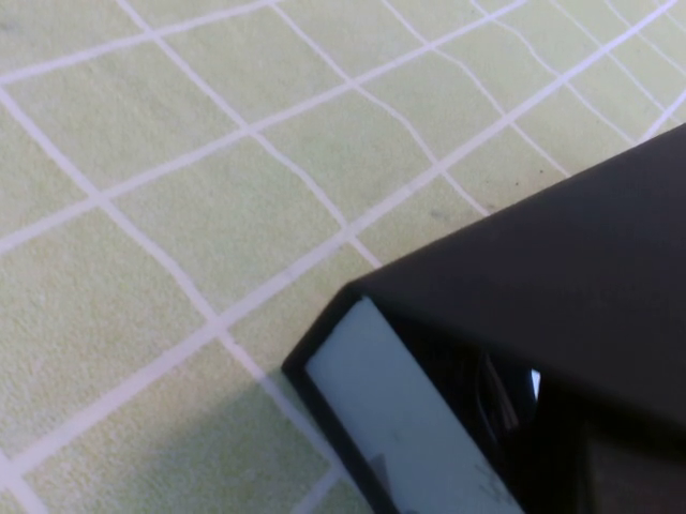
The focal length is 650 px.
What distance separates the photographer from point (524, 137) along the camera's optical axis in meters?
0.228

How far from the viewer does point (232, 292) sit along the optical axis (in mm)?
145

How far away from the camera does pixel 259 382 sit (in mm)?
137

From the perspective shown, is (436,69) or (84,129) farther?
(436,69)

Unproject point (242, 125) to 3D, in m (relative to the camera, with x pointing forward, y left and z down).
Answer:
(0.175, 0.026, -0.038)

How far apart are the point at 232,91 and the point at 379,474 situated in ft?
0.363

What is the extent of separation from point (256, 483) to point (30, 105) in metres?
0.101

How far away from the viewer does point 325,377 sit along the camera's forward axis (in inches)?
5.13

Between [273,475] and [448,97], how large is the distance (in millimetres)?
145

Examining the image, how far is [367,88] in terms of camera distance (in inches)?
8.12

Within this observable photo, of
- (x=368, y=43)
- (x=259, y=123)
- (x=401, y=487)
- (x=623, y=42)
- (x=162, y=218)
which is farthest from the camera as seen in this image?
(x=623, y=42)

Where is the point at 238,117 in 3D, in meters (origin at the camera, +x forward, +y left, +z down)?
(0.176, 0.027, -0.041)

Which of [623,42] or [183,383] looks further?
[623,42]

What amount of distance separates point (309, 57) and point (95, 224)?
0.310 ft

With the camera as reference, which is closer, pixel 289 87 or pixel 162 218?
pixel 162 218

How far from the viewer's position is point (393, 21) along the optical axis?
23.3cm

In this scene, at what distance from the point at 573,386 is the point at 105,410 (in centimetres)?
8.3

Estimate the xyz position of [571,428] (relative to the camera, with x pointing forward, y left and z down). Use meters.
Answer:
(0.082, -0.029, 0.021)

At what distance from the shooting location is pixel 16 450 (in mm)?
112

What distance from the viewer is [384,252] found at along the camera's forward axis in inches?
6.76

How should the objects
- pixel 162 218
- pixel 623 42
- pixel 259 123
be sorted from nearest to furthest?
pixel 162 218, pixel 259 123, pixel 623 42

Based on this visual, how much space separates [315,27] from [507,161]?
7.7cm

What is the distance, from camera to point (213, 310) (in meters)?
0.141
